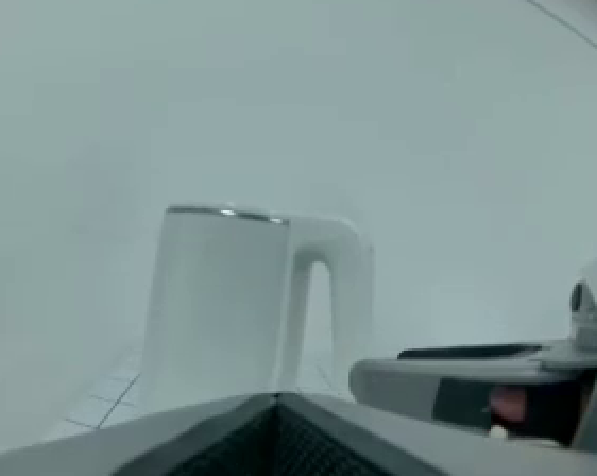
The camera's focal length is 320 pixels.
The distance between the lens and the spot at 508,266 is 80.9 cm.
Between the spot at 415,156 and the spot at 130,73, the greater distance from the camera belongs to the spot at 415,156.
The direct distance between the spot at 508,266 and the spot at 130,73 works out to 108.4 cm.
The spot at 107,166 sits 62.3 cm from the camera.
